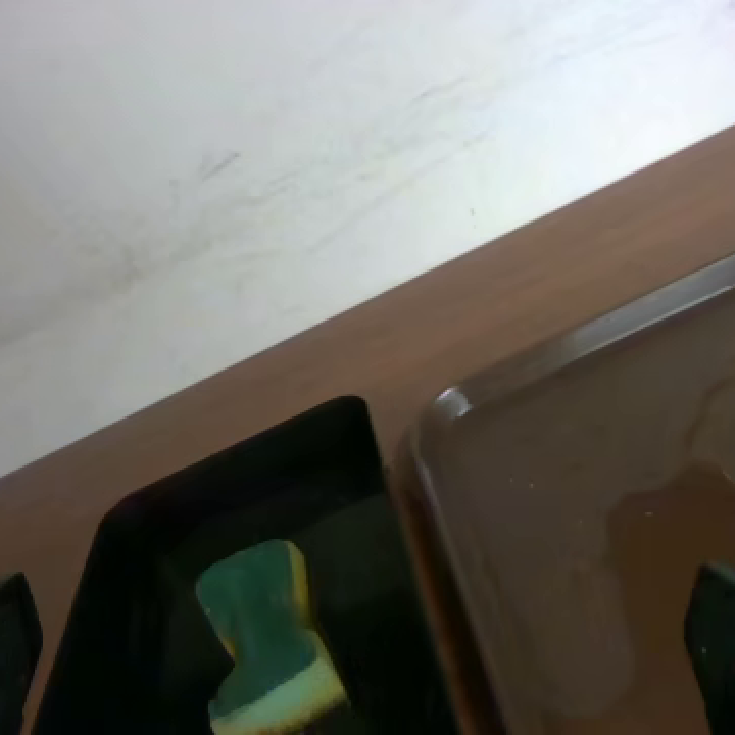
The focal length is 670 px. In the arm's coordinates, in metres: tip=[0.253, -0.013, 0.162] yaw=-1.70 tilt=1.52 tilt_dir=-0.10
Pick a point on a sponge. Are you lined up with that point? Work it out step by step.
Sponge: at (280, 687)
Spot straight below the gripper: below the picture
Offset right in the picture ≈ -0.100 m
Offset up in the picture ≈ 0.104 m
Picture right, in the arm's axes = (cos(yaw), sin(yaw)) = (cos(-1.70), sin(-1.70)) = (-0.129, -0.992)
Picture up, in the arm's axes = (-sin(yaw), cos(yaw)) = (0.992, -0.129)
Move = offset right × picture right + offset up × picture up = -0.100 × (-0.129, -0.992) + 0.104 × (0.992, -0.129) = (0.116, 0.086) m
Goal = tip + move = (0.253, -0.013) + (0.116, 0.086) = (0.369, 0.073) m
Distance to move = √(0.116² + 0.086²) = 0.144 m
Lined up (within 0.02 m)? 0.144 ≥ 0.02, so no
